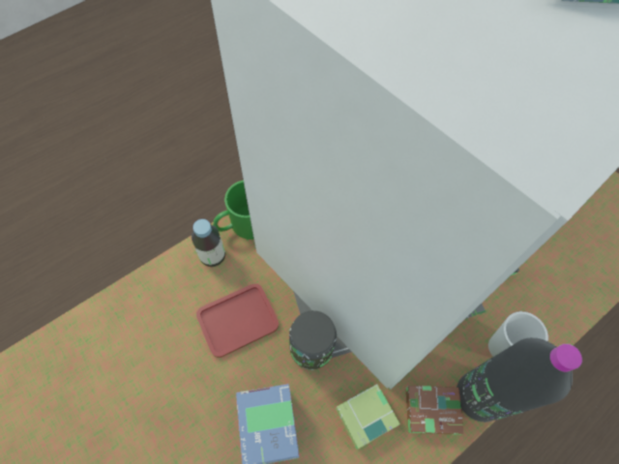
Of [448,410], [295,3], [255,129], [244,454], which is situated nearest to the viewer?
[295,3]

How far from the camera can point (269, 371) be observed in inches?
33.63

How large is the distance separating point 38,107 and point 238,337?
79.30 inches

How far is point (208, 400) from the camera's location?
2.719 feet

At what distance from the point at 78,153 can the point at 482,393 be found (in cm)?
205.8

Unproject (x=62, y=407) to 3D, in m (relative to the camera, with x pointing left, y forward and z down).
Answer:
(0.431, 0.818, 0.306)

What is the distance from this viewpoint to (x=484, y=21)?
1.229 ft

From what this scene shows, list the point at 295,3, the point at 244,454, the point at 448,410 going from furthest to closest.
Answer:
1. the point at 448,410
2. the point at 244,454
3. the point at 295,3

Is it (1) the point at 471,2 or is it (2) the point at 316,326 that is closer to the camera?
(1) the point at 471,2

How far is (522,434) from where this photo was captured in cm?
165.0

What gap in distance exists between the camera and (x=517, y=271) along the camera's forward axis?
0.936 meters

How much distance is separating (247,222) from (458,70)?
0.618m

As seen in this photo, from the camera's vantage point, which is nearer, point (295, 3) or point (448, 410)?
point (295, 3)

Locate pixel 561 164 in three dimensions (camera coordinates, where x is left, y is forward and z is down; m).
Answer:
(-0.167, 0.311, -0.044)

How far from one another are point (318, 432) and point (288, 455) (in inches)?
3.98

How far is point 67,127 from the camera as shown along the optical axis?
223.8 centimetres

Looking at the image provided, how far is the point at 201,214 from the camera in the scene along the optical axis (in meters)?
2.034

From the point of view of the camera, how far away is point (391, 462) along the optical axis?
78.9 cm

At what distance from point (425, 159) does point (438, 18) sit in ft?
0.388

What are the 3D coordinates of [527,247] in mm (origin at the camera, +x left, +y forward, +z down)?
(-153, 329, 11)

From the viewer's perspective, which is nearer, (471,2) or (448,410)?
(471,2)

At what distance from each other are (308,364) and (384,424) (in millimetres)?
161

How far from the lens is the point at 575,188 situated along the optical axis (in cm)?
30.2
